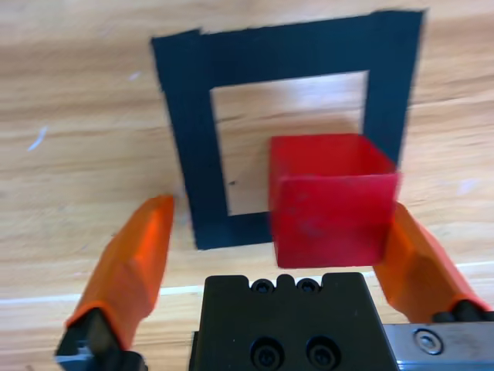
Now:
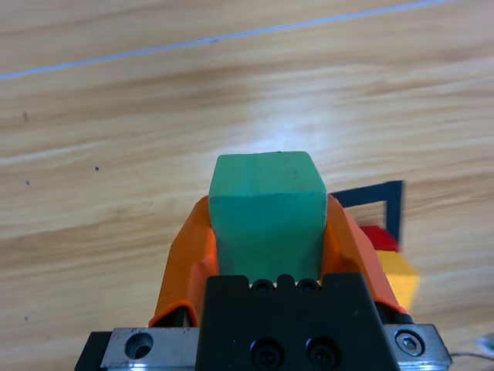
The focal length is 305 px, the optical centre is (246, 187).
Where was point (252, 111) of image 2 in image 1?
out of view
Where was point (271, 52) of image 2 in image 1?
out of view
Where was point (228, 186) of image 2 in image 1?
moved
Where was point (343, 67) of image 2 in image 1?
out of view
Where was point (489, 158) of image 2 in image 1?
out of view
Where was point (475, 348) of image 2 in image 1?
out of view
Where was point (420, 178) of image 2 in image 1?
[470, 10]
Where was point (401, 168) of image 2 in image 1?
out of view
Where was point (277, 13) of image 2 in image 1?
out of view
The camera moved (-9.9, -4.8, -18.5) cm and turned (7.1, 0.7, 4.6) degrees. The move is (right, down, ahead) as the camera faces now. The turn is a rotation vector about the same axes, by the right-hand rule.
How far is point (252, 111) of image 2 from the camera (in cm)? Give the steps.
In image 1: out of view, so can't triangulate
Estimated depth ≈ 26.9 cm
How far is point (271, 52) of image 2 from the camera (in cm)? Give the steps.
In image 1: out of view, so can't triangulate
Estimated depth ≈ 25.2 cm
